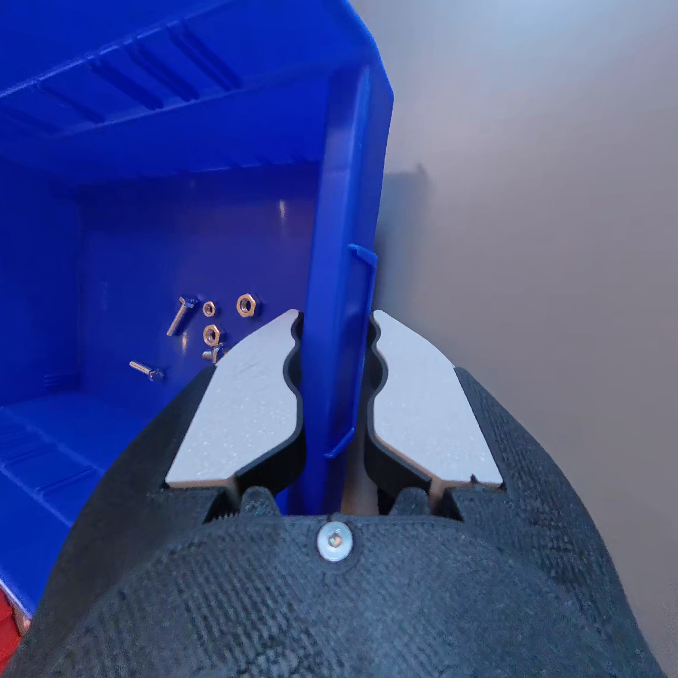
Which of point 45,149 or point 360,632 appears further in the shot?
point 45,149

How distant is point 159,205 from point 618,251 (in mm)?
256

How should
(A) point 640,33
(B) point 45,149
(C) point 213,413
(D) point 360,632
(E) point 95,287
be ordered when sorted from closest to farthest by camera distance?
(D) point 360,632, (C) point 213,413, (A) point 640,33, (B) point 45,149, (E) point 95,287

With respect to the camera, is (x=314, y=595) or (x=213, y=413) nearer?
(x=314, y=595)

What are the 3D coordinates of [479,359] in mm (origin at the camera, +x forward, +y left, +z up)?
(134, -62, -9)

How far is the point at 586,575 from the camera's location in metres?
0.051

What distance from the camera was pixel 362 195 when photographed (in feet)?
0.350

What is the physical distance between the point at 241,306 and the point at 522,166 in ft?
0.500

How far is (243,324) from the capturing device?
18.4 cm

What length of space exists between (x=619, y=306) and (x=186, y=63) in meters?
0.182

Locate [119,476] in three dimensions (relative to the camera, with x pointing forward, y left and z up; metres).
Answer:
(0.063, 0.046, -0.029)

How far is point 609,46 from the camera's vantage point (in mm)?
107

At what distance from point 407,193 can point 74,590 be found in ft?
0.530

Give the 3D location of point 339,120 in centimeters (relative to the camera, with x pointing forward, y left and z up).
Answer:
(10.0, 0.0, 7.4)

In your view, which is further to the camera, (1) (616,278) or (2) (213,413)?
(1) (616,278)

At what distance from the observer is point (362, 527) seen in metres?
0.052

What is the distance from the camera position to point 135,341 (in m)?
0.232

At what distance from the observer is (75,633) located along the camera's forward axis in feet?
0.134

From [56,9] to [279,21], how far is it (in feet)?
0.248

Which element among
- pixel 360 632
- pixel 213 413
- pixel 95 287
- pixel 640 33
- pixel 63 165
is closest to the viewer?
pixel 360 632

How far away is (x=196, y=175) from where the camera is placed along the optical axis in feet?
0.627

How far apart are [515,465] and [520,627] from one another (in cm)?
3.1

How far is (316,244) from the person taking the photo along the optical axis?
10.7cm
